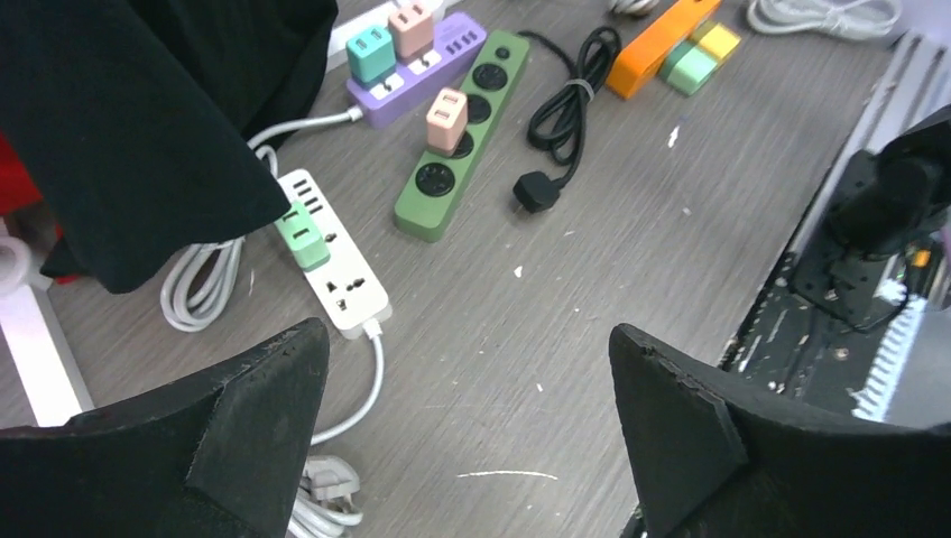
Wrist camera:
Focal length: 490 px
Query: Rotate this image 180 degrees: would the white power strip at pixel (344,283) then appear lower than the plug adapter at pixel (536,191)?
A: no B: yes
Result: A: no
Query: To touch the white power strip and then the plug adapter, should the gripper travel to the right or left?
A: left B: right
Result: B: right
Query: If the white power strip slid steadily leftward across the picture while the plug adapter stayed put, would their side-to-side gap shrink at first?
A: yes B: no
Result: B: no
